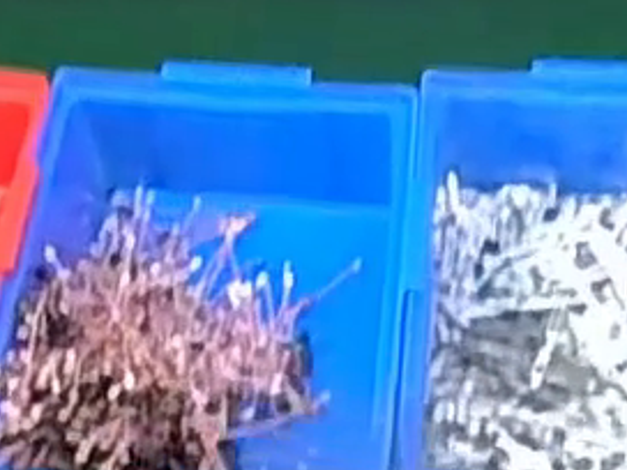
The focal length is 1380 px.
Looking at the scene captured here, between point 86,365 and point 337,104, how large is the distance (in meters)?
0.121

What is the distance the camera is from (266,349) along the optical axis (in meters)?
0.454

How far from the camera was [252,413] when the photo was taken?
42.9 cm

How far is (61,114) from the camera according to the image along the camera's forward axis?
0.447m

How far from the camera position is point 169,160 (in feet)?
1.615

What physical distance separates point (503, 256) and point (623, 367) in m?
0.054

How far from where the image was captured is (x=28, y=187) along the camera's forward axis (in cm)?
43.0

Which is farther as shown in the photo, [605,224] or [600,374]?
[605,224]

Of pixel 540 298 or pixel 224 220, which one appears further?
pixel 224 220

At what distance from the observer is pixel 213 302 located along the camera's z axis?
0.462 meters

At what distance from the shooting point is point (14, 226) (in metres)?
0.425

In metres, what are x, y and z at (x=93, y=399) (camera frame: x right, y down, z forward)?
(-0.065, 0.048, 0.403)

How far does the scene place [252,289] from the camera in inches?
18.30

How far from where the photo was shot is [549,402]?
42.1cm

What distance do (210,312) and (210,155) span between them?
6.6cm

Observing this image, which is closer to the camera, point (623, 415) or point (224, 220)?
point (623, 415)

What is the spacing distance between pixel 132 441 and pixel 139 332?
4.1 cm

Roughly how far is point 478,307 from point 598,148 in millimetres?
83

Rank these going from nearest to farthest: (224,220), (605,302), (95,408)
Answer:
(95,408) < (605,302) < (224,220)

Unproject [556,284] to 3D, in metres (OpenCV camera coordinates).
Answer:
(0.079, 0.016, 0.446)

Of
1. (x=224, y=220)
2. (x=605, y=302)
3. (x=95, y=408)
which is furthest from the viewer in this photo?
(x=224, y=220)

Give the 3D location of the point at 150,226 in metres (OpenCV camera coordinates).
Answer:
(-0.057, -0.003, 0.485)

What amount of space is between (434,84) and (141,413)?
0.458 feet
